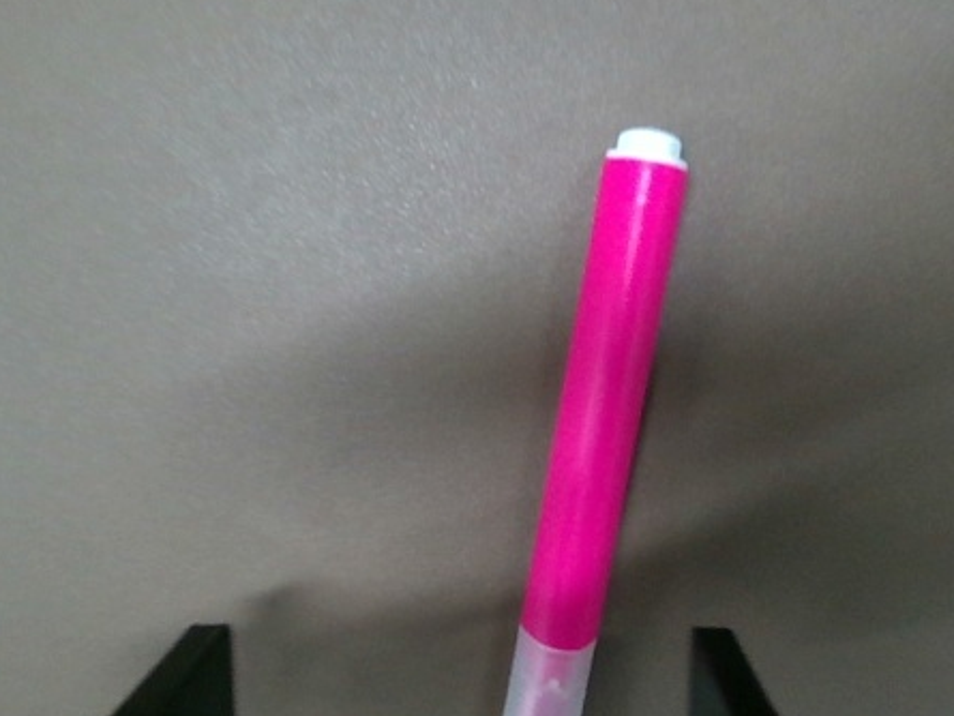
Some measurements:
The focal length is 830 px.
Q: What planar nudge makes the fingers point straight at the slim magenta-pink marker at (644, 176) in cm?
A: Shift it 3.1 cm right and 9.1 cm up.
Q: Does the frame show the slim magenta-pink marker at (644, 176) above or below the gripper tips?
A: In the frame, the slim magenta-pink marker at (644, 176) is above the gripper tips.
